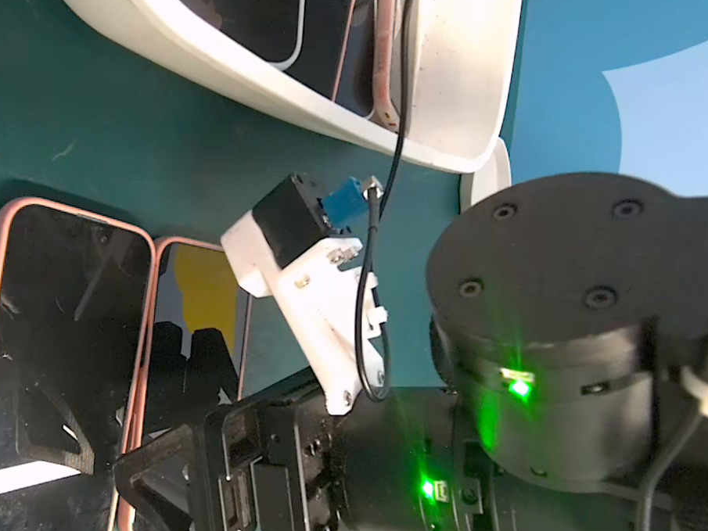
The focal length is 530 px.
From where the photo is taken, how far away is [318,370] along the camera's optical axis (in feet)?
0.652

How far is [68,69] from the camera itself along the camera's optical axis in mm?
205

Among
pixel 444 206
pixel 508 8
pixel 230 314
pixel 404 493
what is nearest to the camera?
pixel 404 493

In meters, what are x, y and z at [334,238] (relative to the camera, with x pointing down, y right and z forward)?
(-0.008, -0.009, 0.201)

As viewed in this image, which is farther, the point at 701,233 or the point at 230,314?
the point at 230,314

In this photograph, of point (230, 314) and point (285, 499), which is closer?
point (285, 499)

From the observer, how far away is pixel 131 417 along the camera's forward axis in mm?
241

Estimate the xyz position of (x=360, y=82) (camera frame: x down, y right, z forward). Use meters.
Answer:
(-0.105, 0.000, 0.340)

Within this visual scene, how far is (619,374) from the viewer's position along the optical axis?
0.133 metres

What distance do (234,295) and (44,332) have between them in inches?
4.59

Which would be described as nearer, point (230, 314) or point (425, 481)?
point (425, 481)

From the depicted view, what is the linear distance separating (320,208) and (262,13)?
111mm

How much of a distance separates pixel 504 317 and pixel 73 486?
196 millimetres

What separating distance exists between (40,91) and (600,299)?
0.206 meters

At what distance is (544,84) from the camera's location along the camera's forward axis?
27.11 inches

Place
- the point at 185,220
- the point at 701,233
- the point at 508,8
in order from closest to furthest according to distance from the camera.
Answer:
the point at 701,233, the point at 185,220, the point at 508,8

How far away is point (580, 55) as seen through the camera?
67.4 cm

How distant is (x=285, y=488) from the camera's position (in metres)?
0.183

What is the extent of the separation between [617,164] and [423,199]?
28.3cm

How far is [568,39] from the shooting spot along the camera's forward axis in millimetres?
679

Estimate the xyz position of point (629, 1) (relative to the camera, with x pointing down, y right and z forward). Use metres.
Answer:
(-0.263, 0.284, 0.656)

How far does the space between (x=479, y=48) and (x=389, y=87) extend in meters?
0.089

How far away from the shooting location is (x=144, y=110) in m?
0.239
